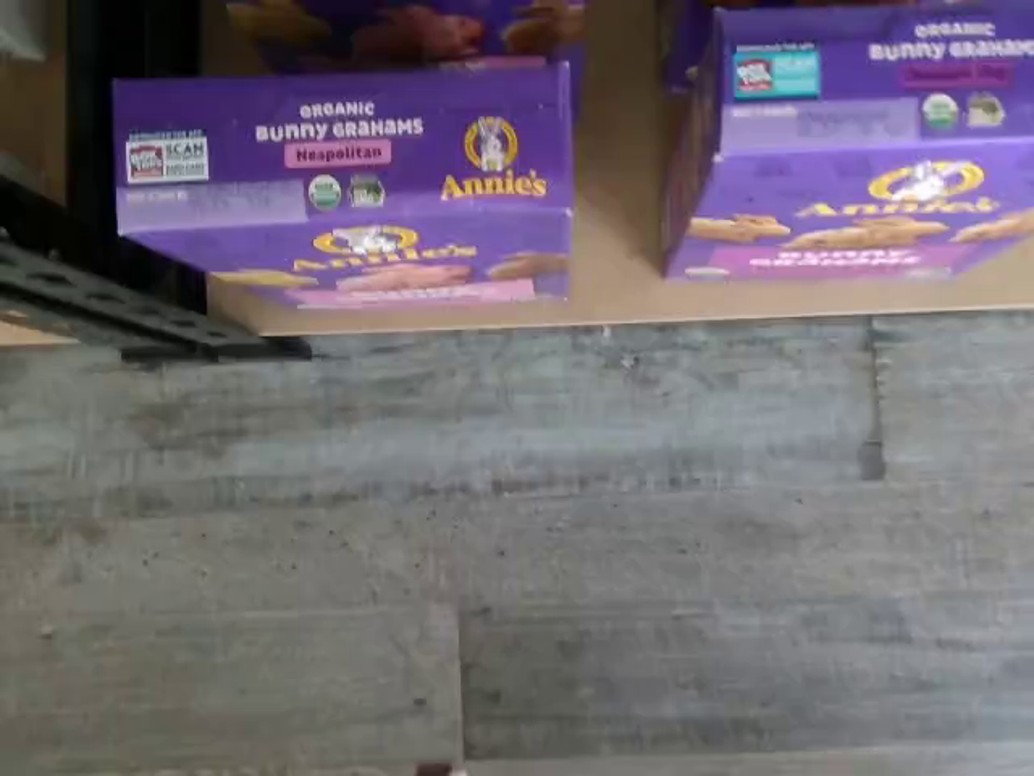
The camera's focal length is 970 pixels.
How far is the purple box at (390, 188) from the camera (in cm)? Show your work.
Actual span: about 13.5 cm
Endpoints: (118, 199), (572, 182)
Span in the image = sqrt((572 - 118)^2 + (199 - 182)^2) = 454 px
Depth = focal length * actual span / span in the image = 970 * 13.5 / 454 = 28.8 cm
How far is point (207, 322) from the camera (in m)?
0.442
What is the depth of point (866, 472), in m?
0.542
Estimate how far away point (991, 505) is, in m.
0.537
